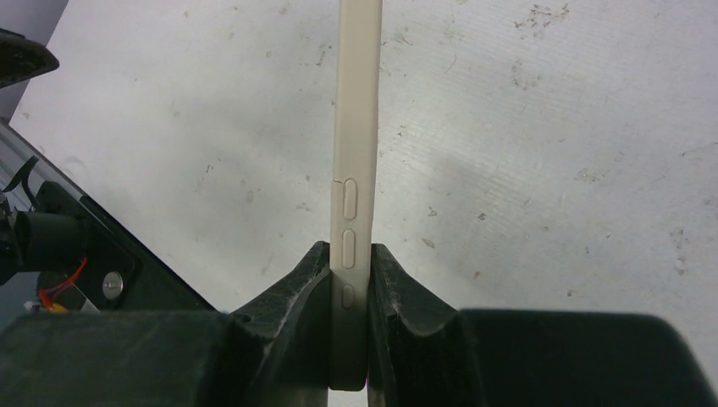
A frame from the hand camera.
In the real scene, point <604, 280> and point <266, 79> are separated by 33.2 cm, point to point.
In the depth comparison of point <716, 189> and point <467, 47>, the closer one is point <716, 189>.
The distance between the camera and point <604, 280> comes out to 24.1 cm.
Between point <290, 221> and point <510, 179>, the one lying at greater depth is point <290, 221>.
Point <716, 189> and point <615, 58> sit about 10.7 cm from each other.
Point <615, 58> is at a depth of 25.7 cm.
The z-distance from the camera to point <266, 79> is 36.5 cm.
